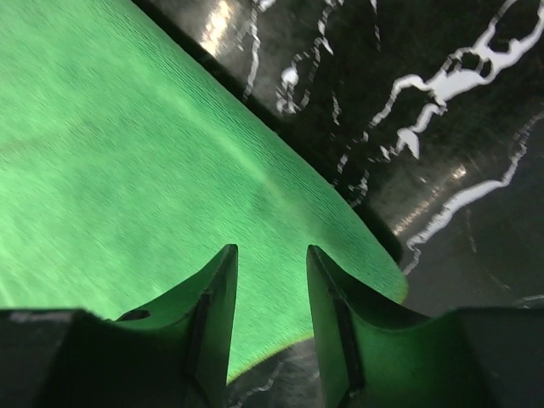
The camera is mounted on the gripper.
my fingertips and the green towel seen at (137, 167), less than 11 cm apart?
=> Yes
